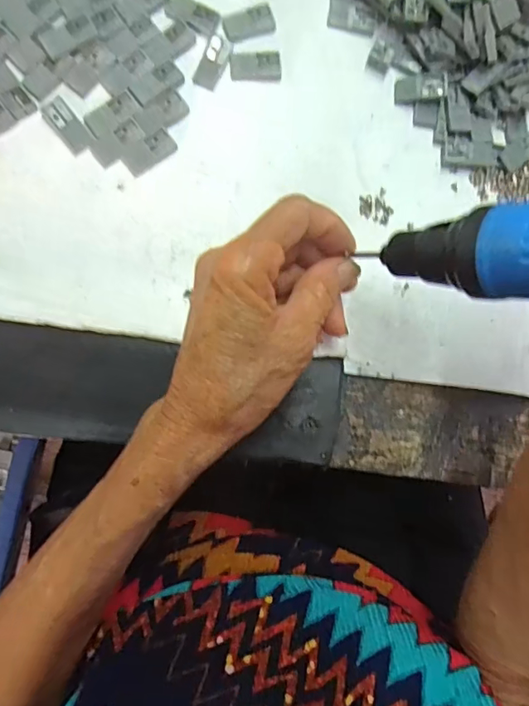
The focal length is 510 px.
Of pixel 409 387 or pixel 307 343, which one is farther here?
pixel 409 387

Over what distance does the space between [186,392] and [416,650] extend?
170mm

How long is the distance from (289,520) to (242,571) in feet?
0.217

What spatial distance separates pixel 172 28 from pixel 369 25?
0.112 metres

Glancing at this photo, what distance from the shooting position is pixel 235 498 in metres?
0.365

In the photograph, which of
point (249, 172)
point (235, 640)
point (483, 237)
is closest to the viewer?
point (483, 237)

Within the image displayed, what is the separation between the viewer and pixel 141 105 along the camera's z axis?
27.1 cm

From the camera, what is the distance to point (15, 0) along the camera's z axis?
26.7 centimetres

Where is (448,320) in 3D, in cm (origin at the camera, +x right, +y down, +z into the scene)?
(10.2, -1.8, 27.8)

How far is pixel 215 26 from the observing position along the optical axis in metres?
0.281

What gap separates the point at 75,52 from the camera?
268mm

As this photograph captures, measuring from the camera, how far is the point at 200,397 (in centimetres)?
20.4

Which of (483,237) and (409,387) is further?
(409,387)

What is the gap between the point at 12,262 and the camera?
25.6 cm

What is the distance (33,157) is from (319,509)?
0.286 m

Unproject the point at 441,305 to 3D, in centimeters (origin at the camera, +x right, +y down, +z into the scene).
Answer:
(9.8, -2.6, 27.9)

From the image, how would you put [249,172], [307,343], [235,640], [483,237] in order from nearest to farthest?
[483,237], [307,343], [235,640], [249,172]

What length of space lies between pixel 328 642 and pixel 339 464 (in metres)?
0.088

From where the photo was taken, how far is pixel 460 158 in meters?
0.289

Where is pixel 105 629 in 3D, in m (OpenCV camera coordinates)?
(-0.083, 0.144, 0.265)

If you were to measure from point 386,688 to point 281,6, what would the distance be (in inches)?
13.88

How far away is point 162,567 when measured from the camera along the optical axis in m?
0.315

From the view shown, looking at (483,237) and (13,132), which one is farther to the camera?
(13,132)
